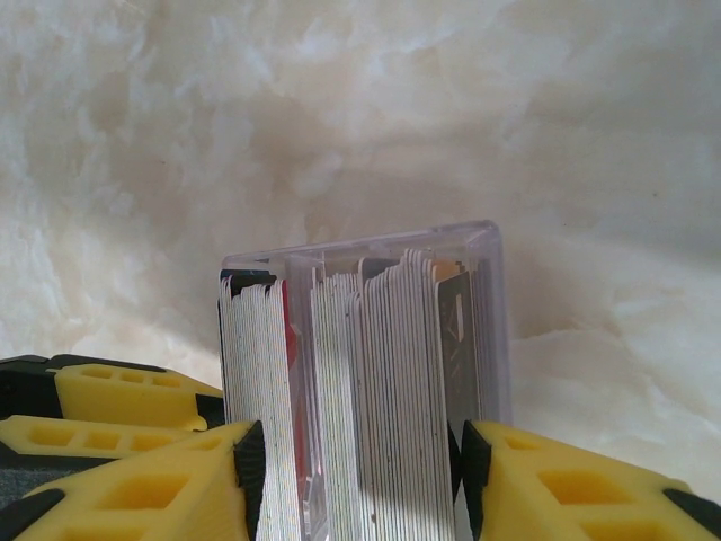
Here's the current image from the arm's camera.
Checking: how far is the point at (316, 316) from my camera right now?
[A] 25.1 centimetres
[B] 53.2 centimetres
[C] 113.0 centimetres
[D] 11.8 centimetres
D
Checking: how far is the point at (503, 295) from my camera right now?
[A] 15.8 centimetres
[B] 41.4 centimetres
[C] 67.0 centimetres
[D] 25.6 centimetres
A
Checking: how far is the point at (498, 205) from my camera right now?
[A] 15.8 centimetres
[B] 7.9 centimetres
A
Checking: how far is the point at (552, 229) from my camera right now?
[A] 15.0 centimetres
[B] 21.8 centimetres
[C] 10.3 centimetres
A
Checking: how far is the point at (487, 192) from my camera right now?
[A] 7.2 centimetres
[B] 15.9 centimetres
B
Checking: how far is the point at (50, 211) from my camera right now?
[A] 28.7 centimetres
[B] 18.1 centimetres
A
